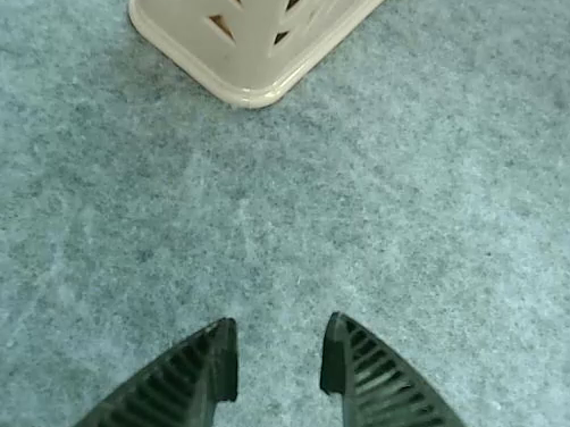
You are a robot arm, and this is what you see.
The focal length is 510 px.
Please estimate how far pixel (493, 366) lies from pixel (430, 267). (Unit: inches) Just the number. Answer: 1.6
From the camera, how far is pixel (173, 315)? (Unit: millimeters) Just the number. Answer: 160
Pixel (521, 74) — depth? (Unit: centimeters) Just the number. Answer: 24.6
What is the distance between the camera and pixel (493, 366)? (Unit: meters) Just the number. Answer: 0.179
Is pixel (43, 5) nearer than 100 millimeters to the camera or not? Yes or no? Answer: No
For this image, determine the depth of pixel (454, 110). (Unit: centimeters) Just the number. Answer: 22.5
